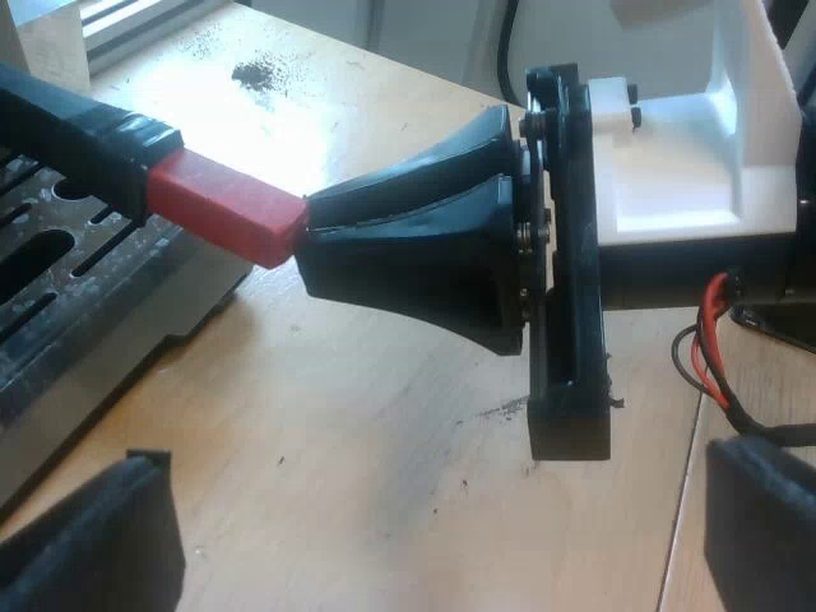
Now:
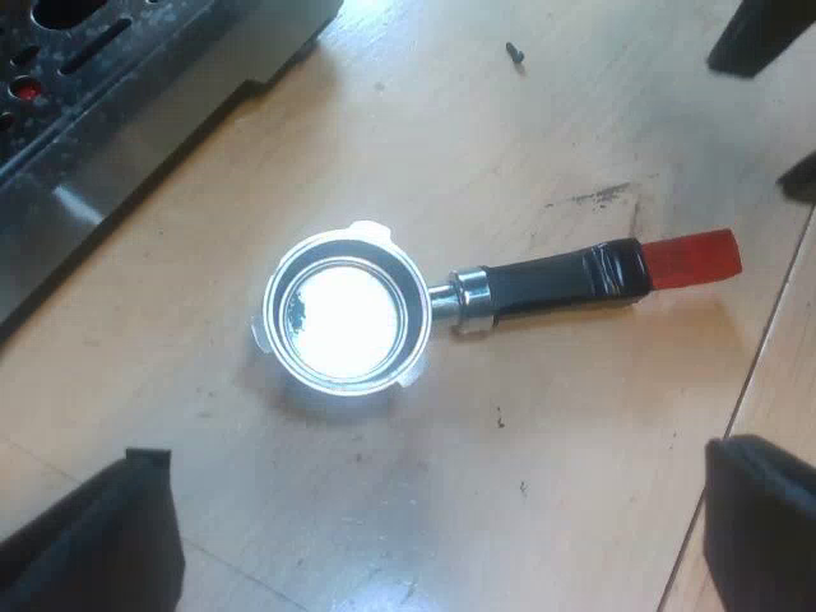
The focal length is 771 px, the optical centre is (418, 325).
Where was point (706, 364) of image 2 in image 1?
[625, 563]
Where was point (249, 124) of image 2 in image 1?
[171, 373]
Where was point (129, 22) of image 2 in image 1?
[54, 295]
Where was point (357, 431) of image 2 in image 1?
out of view
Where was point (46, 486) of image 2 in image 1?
out of view
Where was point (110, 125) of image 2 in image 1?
[33, 391]
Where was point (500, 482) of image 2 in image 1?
out of view
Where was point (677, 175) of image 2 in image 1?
hidden
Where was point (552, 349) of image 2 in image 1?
[476, 564]
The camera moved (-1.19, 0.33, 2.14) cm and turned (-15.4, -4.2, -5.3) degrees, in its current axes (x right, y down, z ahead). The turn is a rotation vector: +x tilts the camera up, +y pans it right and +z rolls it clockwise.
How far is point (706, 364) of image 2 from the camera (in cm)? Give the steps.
Same point in image 1: (625, 563)
Lens distortion: small
Corrected for the turn = (625, 563) rotated by (15.4, 4.2, 5.3) degrees = (663, 371)
Parallax in x = 663 − 706 = -43 px
Pixels from centre = 663 − 418 = 245 px
Depth = (focal length × move right − pixels from centre × move ahead) ÷ parallax = (771 × (-1.19) − 245 × 2.14) ÷ (-43) = (-917.49 − 524.3) ÷ (-43) = -1441.79 ÷ (-43) = 33.5 cm
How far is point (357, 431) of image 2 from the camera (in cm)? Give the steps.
Same point in image 1: out of view, so can't triangulate
Estimated depth ≈ 29.2 cm
